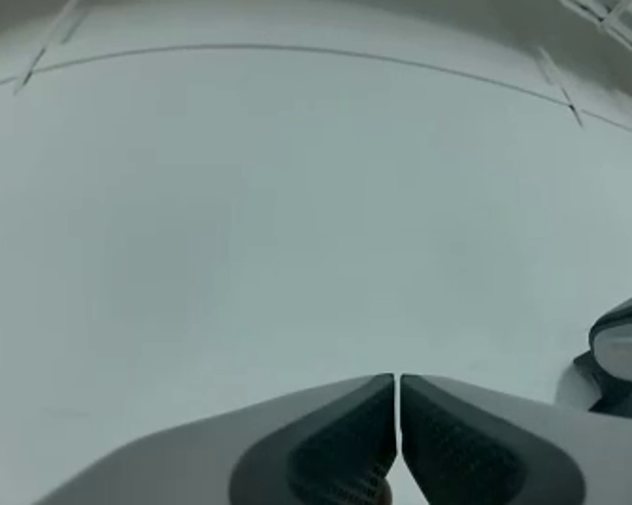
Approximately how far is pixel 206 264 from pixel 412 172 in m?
0.611

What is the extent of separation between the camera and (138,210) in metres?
0.716

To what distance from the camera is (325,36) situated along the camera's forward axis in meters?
0.975

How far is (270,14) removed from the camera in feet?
3.315

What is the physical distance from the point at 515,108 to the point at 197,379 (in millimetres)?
1476

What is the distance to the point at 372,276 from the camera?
0.691 meters

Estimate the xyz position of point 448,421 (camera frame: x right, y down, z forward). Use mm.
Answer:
(37, 52, 72)

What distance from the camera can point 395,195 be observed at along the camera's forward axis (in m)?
0.766

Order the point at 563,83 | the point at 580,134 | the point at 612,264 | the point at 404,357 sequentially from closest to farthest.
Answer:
the point at 404,357 → the point at 612,264 → the point at 580,134 → the point at 563,83

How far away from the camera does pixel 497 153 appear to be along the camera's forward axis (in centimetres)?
84.5

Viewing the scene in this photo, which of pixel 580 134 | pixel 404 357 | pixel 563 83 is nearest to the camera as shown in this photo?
pixel 404 357

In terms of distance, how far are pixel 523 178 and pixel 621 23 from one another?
1757 mm

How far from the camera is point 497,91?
967 millimetres

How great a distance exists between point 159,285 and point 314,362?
0.396 m

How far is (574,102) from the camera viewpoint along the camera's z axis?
40.73 inches

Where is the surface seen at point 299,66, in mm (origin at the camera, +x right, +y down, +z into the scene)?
(-88, -642, 904)

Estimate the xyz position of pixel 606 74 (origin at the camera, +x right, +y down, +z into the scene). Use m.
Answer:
(2.252, -1.487, 1.275)

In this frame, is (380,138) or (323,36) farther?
(323,36)

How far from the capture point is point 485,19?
1208mm

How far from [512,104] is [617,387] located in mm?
1173

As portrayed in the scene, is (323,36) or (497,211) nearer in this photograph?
(497,211)

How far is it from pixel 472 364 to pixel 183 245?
2.531ft
